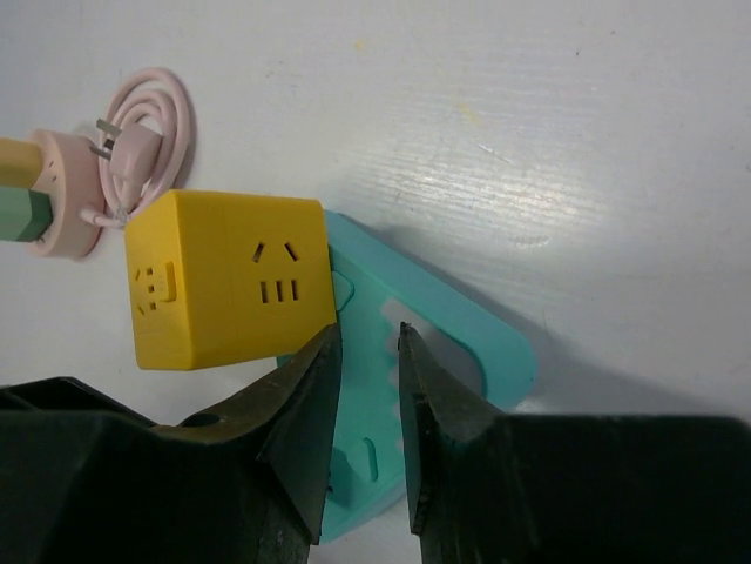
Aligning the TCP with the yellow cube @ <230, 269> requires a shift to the left.
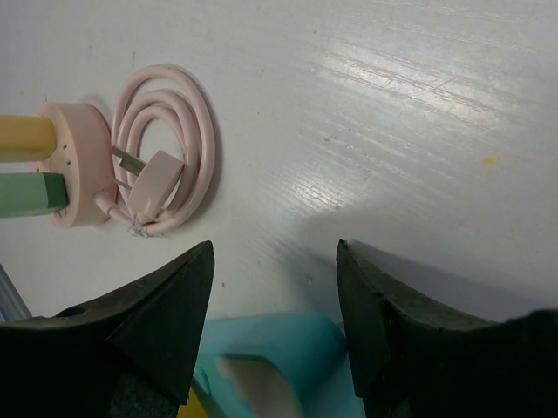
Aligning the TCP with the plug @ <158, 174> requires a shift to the left.
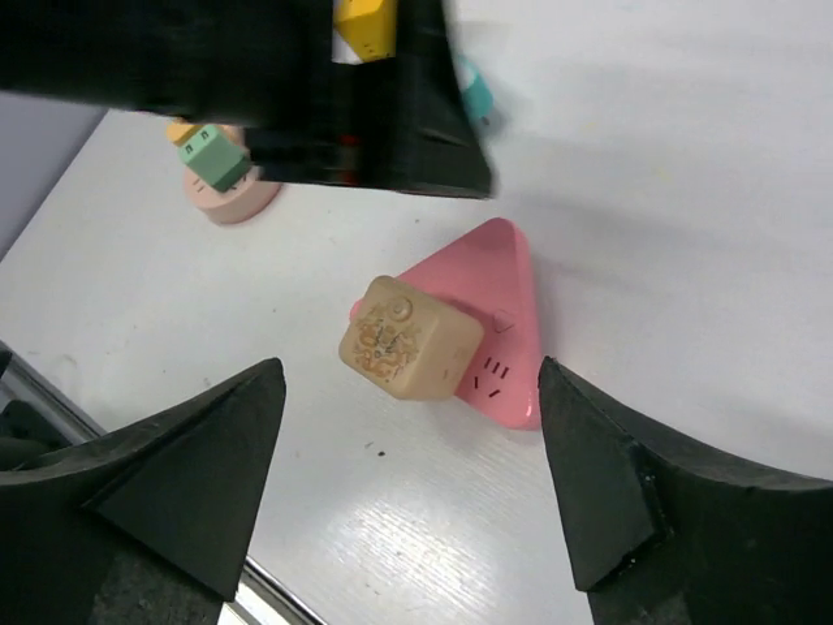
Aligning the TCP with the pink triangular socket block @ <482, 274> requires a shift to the right.
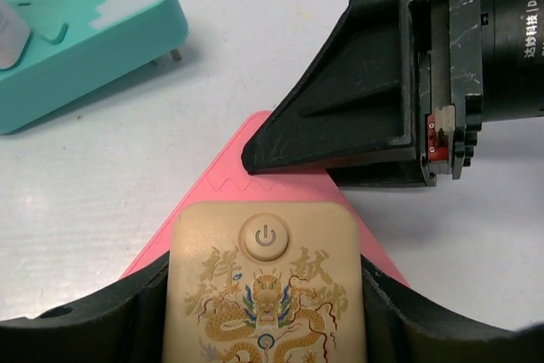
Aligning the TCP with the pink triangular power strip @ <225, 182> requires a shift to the left.
